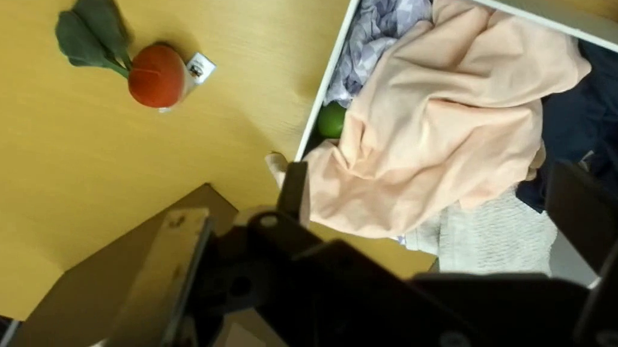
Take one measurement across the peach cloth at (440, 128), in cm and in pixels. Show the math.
Real span ≈ 20.0 cm
Opposite edges: (370, 75), (515, 185)
Span in the image = √((515 - 370)² + (185 - 75)²) = 182 px
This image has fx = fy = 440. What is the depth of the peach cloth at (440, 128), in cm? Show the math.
Depth = focal length · real span / span in the image = 440 · 20.0 / 182 = 48.4 cm
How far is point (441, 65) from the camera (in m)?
0.46
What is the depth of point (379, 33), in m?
0.47
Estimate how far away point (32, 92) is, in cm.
64.7
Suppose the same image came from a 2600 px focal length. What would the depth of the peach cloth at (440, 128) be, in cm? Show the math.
Depth = focal length · real span / span in the image = 2600 · 20.0 / 182 = 285.7 cm
